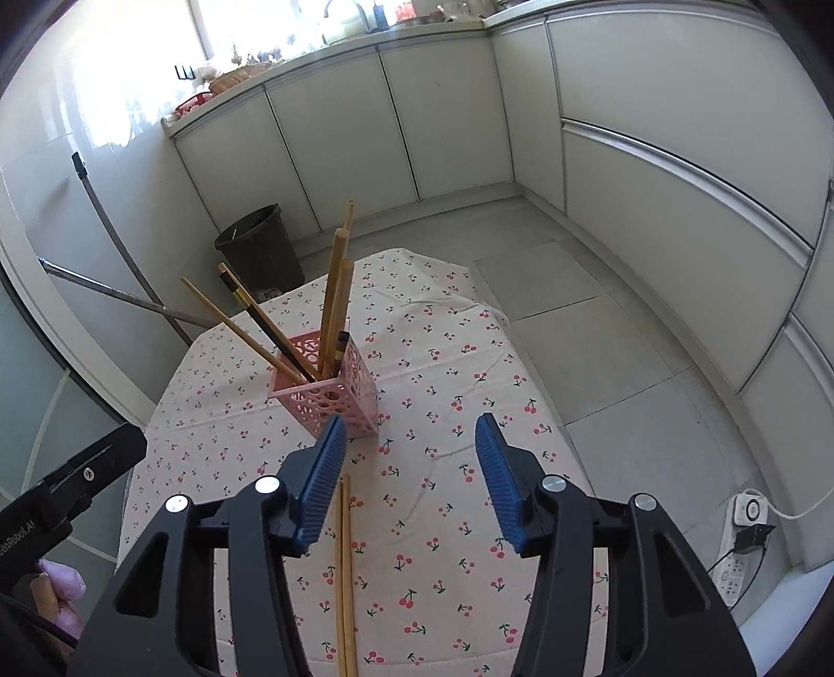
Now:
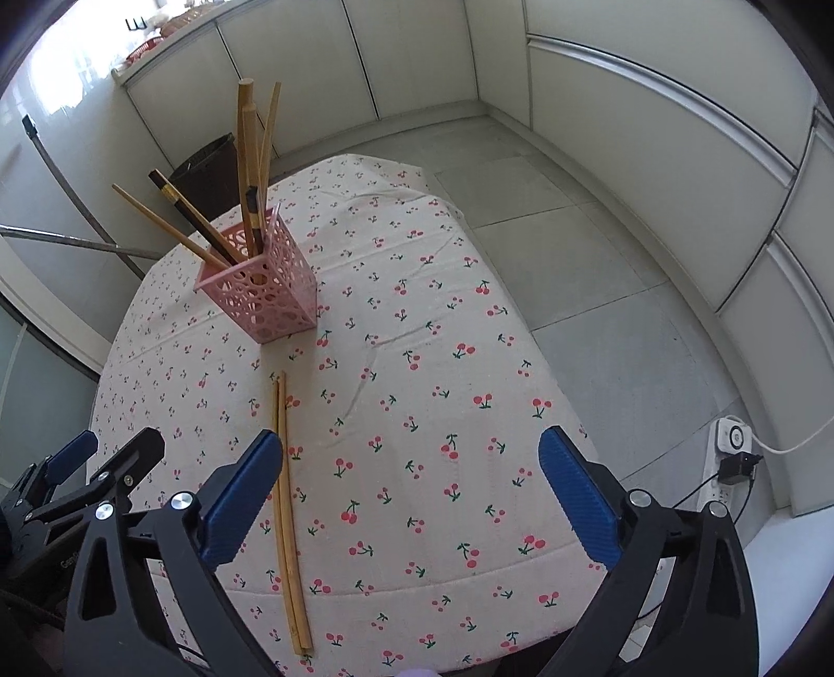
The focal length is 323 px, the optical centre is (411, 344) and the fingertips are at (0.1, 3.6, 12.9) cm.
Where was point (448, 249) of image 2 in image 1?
[499, 367]
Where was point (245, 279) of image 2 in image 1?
[319, 394]
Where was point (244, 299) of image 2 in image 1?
[315, 409]
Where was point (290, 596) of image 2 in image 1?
[344, 664]
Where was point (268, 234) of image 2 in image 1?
[345, 360]
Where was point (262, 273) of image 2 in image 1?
[336, 391]
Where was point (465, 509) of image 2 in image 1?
[508, 597]
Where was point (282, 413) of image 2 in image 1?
[346, 512]
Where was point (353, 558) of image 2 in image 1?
[407, 635]
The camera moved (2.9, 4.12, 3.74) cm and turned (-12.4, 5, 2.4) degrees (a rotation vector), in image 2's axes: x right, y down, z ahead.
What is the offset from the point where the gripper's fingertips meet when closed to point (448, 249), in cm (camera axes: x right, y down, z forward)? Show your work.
In image 1: (499, 367)
Lens distortion: too large to triangulate
Depth ≈ 31.3 cm
Right of the camera ≈ 3.7 cm
Down from the camera ≈ -9.5 cm
Offset = (right, down, depth) − fingertips = (3.7, -9.5, 31.3) − (0.1, 3.6, 12.9) = (3.6, -13.1, 18.4) cm
Between the fingers? no
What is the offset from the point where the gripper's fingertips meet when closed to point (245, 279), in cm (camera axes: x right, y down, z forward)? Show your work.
In image 1: (319, 394)
Lens distortion: too large to triangulate
Depth ≈ 22.4 cm
Right of the camera ≈ -13.0 cm
Down from the camera ≈ -5.0 cm
Offset = (right, down, depth) − fingertips = (-13.0, -5.0, 22.4) − (0.1, 3.6, 12.9) = (-13.1, -8.6, 9.5) cm
Between the fingers? no
